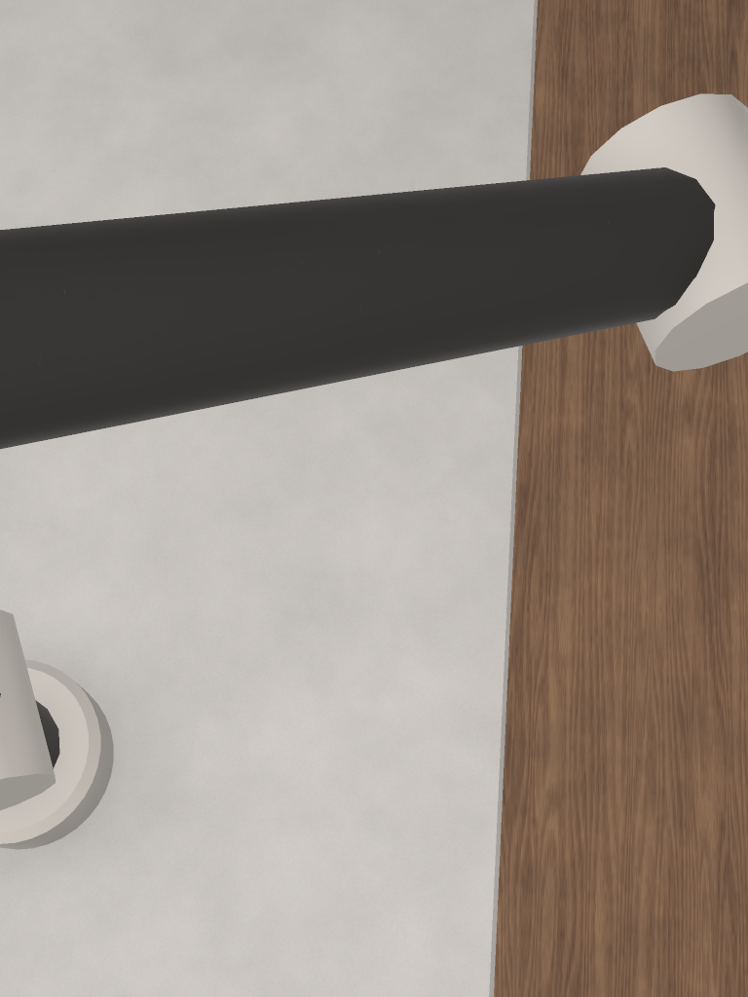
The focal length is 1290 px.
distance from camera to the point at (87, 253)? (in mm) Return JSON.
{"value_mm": 253}

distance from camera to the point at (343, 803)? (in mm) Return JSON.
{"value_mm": 541}

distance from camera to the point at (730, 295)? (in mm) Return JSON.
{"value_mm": 358}

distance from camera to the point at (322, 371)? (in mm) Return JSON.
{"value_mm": 292}

